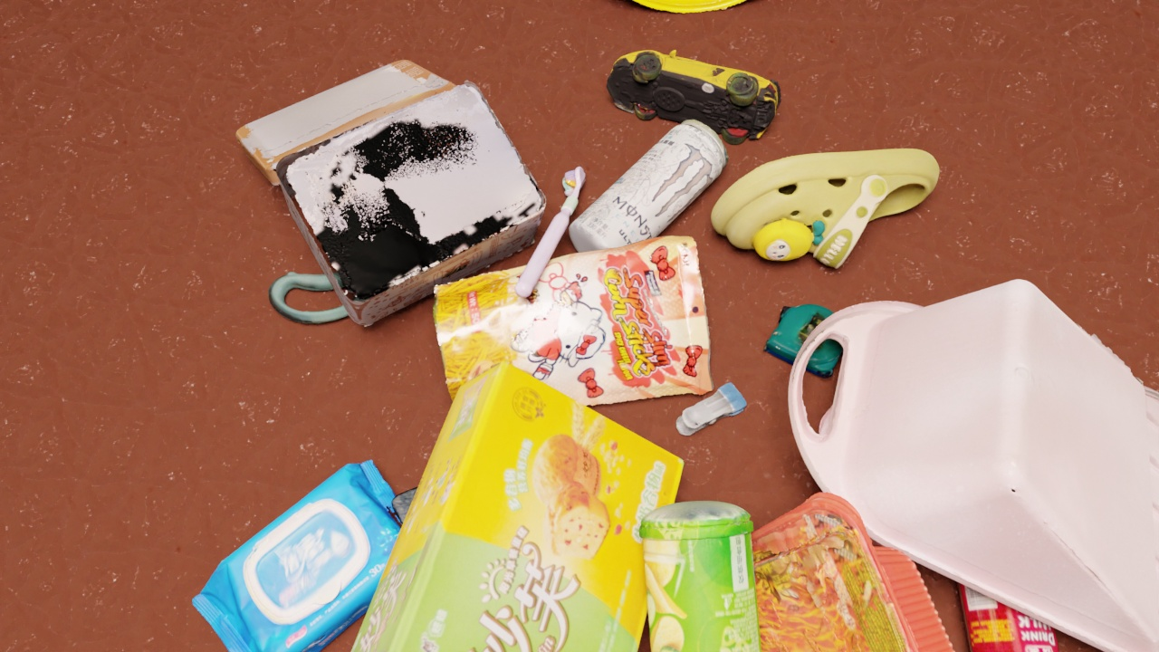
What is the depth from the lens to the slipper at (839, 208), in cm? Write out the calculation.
Opposite edges: (714, 204), (932, 191)
True size parallel to the image plane ≈ 17.8 cm
Size in the image = √((932 - 714)² + (204 - 191)²) = 218 px
Focal length ≈ 830 px
Depth = focal length · true size / size in the image = 830 · 17.8 / 218 = 67.8 cm
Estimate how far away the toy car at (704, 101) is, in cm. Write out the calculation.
Opposite edges: (611, 71), (774, 116)
True size parallel to the image plane ≈ 15.2 cm
Size in the image = √((774 - 611)² + (116 - 71)²) = 169 px
Depth = focal length · true size / size in the image = 830 · 15.2 / 169 = 74.7 cm
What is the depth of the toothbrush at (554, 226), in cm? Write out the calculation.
Opposite edges: (582, 167), (523, 298)
True size parallel to the image plane ≈ 11.5 cm
Size in the image = √((582 - 523)² + (298 - 167)²) = 144 px
Depth = focal length · true size / size in the image = 830 · 11.5 / 144 = 66.3 cm
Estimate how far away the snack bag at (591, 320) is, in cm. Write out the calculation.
Opposite edges: (435, 337), (707, 309)
True size parallel to the image plane ≈ 21.4 cm
Size in the image = √((707 - 435)² + (337 - 309)²) = 273 px
Depth = focal length · true size / size in the image = 830 · 21.4 / 273 = 65.1 cm
